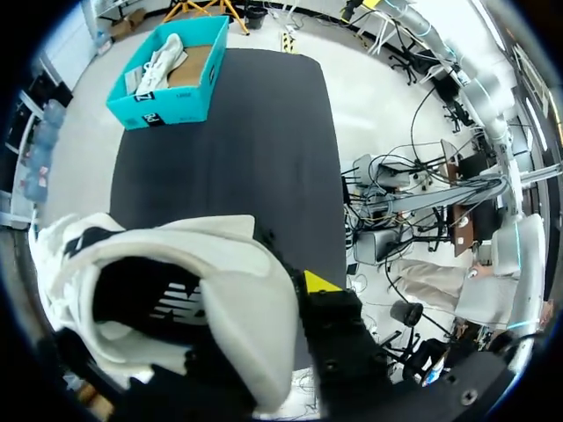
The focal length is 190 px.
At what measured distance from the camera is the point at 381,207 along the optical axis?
3.964 feet

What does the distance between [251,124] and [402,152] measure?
75.10 inches

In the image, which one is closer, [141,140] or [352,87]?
[141,140]

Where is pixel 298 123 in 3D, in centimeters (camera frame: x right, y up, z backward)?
(4.1, 26.2, -53.8)

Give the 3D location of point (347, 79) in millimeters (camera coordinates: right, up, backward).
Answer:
(699, 1451, -1655)

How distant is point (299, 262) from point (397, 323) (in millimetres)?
1899

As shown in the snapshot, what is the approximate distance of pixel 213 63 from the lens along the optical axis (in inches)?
14.94

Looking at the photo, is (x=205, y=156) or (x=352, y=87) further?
(x=352, y=87)

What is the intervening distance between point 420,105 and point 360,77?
47.22 inches

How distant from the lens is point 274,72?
0.54 metres

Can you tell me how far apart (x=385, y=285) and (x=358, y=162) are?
45.47 inches

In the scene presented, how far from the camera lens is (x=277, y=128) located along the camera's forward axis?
0.52 metres

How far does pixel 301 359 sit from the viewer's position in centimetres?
44.3

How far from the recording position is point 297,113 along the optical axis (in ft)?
1.78

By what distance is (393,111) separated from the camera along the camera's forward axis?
180.0 centimetres

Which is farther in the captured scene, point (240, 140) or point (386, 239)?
point (386, 239)

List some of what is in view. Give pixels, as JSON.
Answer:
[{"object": "shoe", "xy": [220, 264]}]

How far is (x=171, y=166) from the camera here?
1.390 feet
